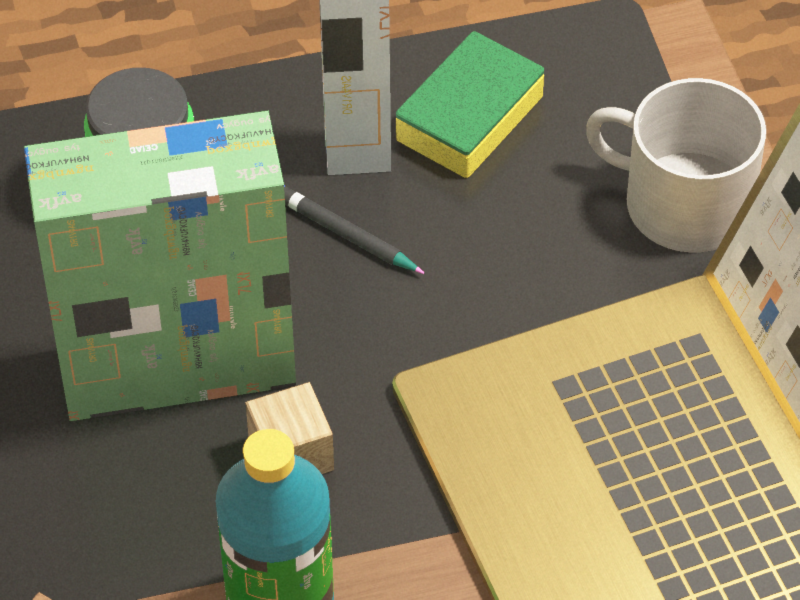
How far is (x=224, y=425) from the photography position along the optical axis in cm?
187.7

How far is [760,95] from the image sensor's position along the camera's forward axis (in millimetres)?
3088

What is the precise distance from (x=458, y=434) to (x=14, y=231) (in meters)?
0.365

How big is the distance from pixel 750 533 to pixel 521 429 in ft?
0.555

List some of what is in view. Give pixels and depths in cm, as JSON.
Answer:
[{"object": "box", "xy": [165, 263], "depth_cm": 176.2}, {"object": "sponge", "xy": [469, 104], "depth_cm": 200.7}]

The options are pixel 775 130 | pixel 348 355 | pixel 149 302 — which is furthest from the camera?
pixel 775 130

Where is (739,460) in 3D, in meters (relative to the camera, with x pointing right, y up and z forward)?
(0.226, -0.107, 1.842)

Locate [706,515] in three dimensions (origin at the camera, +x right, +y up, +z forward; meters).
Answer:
(0.201, -0.141, 1.817)

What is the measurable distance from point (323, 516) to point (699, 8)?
0.613 metres

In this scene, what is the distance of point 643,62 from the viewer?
81.61 inches

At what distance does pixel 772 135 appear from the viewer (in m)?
3.053

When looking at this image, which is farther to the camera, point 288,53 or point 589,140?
point 288,53

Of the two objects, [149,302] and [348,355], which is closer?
[149,302]

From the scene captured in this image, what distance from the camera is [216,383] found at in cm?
187.6

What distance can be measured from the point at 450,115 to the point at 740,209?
0.235 metres

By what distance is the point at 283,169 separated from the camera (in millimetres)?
2012

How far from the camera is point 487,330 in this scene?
75.75 inches

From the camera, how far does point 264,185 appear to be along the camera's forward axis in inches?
67.77
